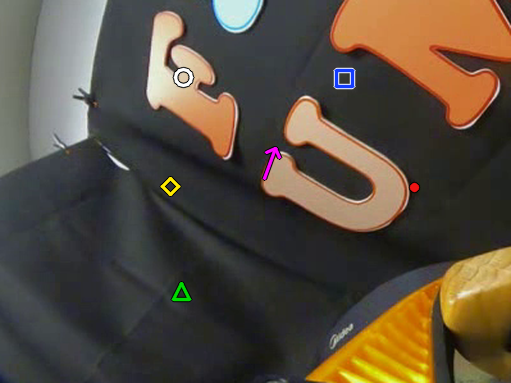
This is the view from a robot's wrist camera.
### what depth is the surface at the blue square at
That's 65.7 cm.

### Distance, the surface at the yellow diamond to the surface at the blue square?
My estimate is 65.5 cm.

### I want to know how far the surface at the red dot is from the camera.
Estimated at 70.9 cm.

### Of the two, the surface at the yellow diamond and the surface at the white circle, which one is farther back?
The surface at the yellow diamond lies farther out.

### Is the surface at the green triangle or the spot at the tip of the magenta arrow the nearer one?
Should be the spot at the tip of the magenta arrow.

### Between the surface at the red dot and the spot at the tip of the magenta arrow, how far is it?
Roughly 29.7 cm.

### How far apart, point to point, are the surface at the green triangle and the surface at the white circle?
About 64.4 cm, straight-line.

